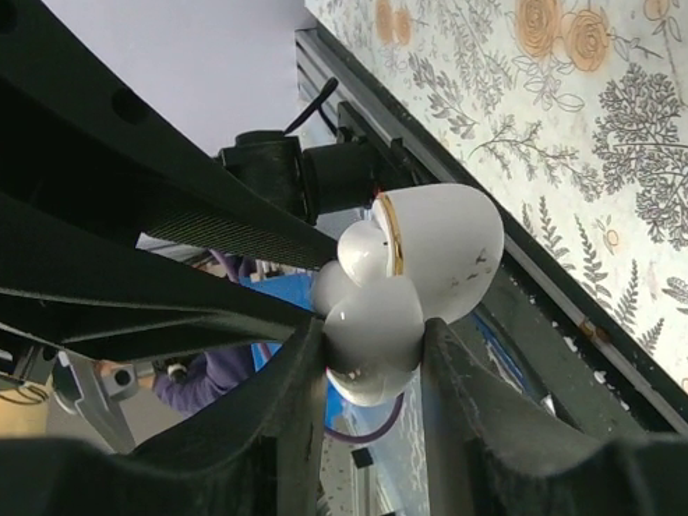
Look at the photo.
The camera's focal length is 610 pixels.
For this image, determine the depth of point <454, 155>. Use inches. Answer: Point <454, 155> sits about 16.4 inches away.
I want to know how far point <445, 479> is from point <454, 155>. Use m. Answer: The distance is about 0.351 meters.
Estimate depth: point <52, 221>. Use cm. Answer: It's roughly 13.2 centimeters from the lens.
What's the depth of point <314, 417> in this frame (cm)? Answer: Around 11.1 centimeters.
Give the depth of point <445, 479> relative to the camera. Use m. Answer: Roughly 0.086 meters from the viewpoint.
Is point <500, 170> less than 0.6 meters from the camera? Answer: Yes
